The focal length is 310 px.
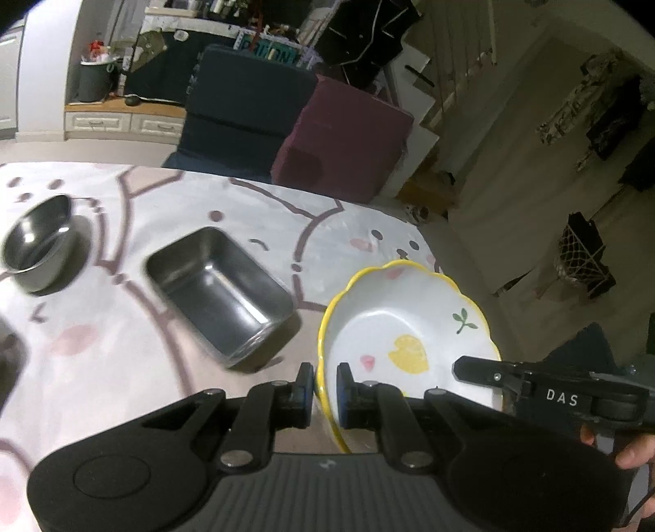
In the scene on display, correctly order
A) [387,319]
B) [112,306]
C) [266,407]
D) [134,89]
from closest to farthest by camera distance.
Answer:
[266,407], [387,319], [112,306], [134,89]

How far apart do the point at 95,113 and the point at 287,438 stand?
210.2 centimetres

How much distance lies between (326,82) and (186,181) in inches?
52.86

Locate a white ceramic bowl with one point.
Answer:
(409, 327)

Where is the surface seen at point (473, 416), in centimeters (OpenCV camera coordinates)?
(4.2, 3.3, 7.7)

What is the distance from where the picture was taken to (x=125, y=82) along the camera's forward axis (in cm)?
119.7

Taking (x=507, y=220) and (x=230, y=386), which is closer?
(x=230, y=386)

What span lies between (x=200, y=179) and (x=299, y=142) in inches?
53.76

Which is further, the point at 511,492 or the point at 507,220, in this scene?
the point at 507,220

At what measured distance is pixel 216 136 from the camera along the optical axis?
0.90 metres

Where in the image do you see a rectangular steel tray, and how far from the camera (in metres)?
[219, 293], 0.316 metres

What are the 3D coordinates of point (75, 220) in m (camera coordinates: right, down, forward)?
(-0.306, -0.098, 0.270)

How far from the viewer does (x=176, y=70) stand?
1.25m

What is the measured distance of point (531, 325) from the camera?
196.0 centimetres

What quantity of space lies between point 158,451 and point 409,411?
66 mm

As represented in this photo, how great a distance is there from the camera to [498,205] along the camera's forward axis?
2.28m

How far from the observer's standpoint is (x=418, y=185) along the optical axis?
240.2cm

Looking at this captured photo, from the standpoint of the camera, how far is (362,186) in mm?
2050

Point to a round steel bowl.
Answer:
(35, 242)

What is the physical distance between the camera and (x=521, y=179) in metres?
2.04
